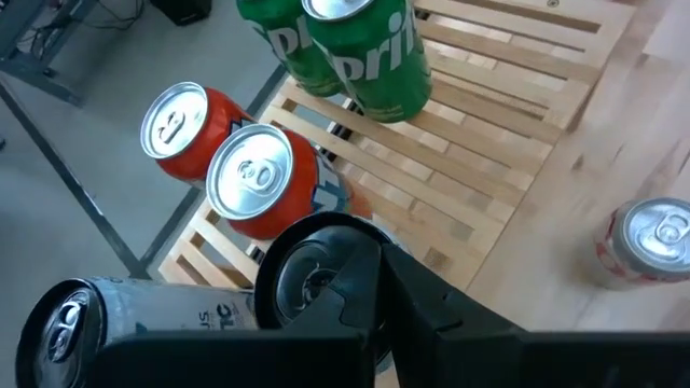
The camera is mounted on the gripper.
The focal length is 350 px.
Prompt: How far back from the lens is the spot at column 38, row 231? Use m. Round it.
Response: I'd say 2.11m.

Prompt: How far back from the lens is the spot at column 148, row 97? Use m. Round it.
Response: I'd say 2.09m.

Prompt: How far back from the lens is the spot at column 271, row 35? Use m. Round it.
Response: I'd say 0.25m.

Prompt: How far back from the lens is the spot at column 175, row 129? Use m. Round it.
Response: I'd say 0.21m.

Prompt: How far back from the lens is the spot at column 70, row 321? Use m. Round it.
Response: I'd say 0.15m.

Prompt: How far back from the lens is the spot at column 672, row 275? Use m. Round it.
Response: I'd say 0.24m.

